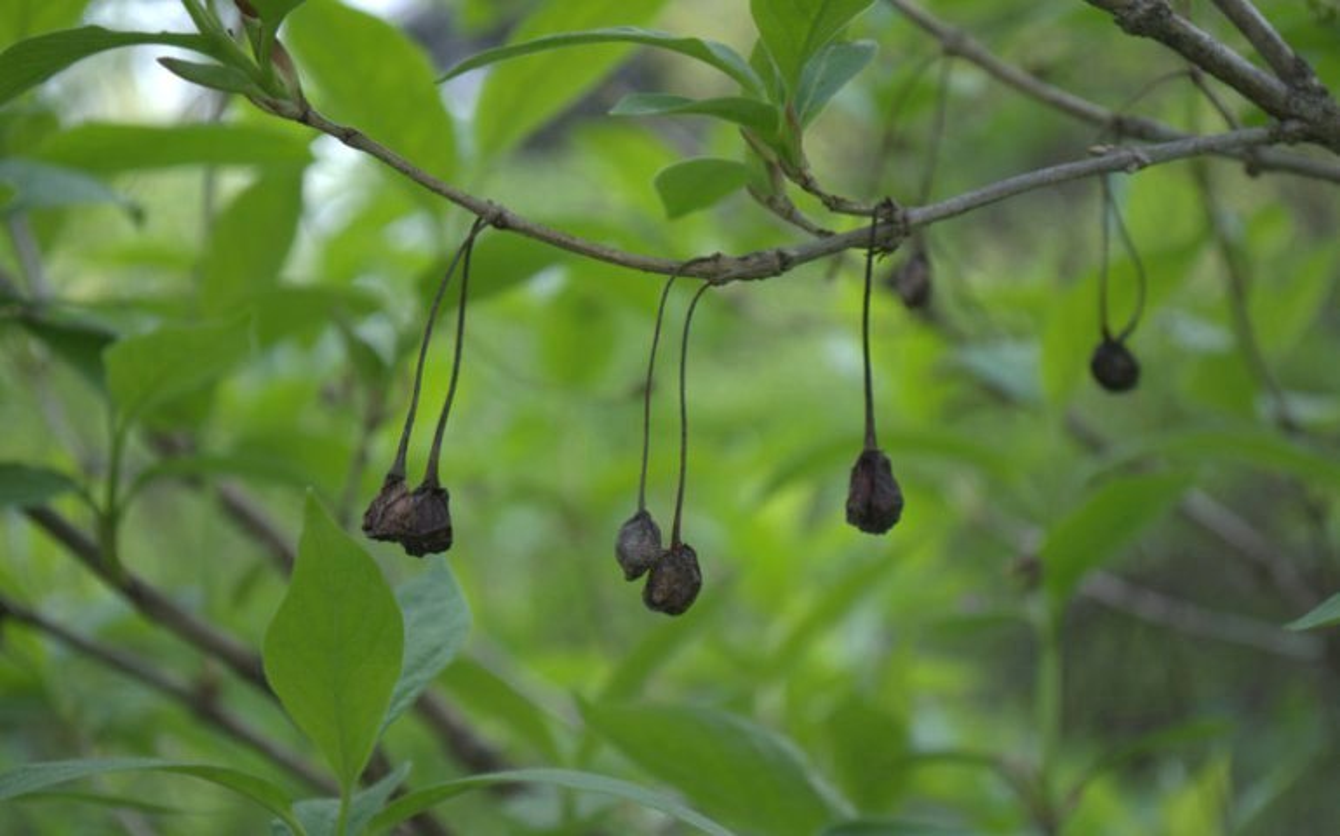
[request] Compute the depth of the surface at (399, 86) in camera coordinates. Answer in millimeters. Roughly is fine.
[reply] It's roughly 387 mm from the lens.
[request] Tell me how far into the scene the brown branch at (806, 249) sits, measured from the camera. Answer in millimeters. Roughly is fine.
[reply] Estimated at 260 mm.
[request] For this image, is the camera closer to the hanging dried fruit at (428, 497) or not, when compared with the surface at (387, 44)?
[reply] yes
